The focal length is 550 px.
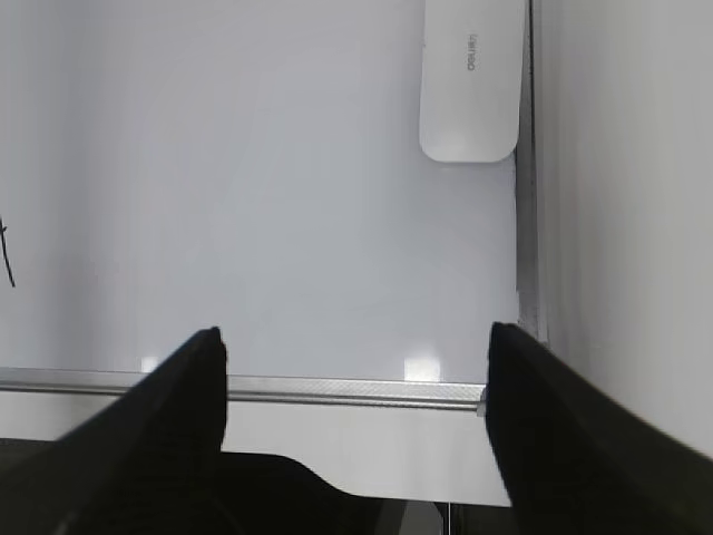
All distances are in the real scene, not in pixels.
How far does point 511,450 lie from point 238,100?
1.211 feet

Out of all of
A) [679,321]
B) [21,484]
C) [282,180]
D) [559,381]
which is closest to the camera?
[21,484]

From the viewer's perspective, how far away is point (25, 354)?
1.445 feet

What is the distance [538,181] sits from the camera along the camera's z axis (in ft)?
1.211

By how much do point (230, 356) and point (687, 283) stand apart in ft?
1.032

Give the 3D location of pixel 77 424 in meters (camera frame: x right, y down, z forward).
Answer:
(-0.218, 0.137, 0.427)

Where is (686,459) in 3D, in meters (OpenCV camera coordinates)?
(0.042, 0.028, 0.071)

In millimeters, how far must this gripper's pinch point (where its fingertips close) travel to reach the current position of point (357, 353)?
270

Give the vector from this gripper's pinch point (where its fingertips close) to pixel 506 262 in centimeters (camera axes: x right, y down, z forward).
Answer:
(10.0, -1.5, 24.6)

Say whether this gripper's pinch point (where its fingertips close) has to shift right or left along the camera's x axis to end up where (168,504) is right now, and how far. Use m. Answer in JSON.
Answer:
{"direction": "left", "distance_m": 0.029}

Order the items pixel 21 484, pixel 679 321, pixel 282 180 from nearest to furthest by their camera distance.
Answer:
pixel 21 484 → pixel 679 321 → pixel 282 180

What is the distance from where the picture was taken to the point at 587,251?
14.32 inches

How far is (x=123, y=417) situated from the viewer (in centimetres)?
8.3

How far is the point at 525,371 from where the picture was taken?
9.6 cm

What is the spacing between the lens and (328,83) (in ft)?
1.329

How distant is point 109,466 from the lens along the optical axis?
70 millimetres

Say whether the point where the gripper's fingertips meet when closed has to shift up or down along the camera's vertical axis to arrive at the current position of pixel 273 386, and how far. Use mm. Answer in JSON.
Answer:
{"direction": "down", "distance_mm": 75}

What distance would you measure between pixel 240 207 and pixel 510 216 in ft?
0.647

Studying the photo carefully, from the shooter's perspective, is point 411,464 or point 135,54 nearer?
point 411,464

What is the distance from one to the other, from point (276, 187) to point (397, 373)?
0.529 feet

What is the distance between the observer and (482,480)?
366mm

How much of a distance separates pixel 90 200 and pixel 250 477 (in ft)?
0.818

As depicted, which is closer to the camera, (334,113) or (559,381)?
(559,381)

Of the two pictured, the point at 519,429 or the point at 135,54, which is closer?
the point at 519,429

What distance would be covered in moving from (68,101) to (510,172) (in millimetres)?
355

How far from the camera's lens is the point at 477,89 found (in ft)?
1.165

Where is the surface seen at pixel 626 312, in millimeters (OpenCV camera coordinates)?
(173, 42, 356)
